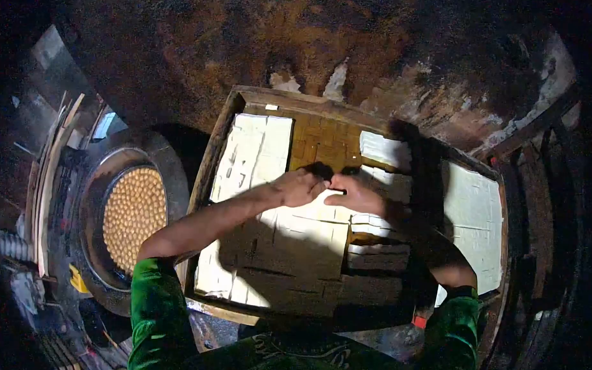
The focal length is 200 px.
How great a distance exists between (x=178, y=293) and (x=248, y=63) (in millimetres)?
847

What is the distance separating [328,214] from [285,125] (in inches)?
10.19

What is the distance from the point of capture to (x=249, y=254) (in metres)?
0.418

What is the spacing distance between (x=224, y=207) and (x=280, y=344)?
0.372 meters

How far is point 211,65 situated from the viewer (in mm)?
755

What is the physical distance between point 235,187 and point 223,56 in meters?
0.660

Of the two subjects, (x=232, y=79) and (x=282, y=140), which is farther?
(x=232, y=79)

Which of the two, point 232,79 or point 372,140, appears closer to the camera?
point 372,140

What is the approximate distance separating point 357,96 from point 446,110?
480 mm

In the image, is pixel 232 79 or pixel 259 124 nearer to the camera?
pixel 259 124

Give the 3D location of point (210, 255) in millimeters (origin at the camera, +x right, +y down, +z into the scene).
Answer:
(-200, 163, 407)

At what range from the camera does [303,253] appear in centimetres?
42.6

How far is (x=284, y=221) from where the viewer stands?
0.446 meters

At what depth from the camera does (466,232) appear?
50.2 centimetres

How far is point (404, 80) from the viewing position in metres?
0.647

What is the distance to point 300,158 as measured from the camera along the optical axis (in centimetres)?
50.9

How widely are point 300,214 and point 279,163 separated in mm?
135

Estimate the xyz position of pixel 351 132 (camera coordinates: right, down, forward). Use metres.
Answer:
(0.166, -0.156, 0.559)

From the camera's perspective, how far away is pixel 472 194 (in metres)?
0.544

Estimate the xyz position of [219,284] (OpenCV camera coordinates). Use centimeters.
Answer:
(-17.6, 22.8, 38.9)

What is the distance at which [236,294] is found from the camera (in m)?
0.387
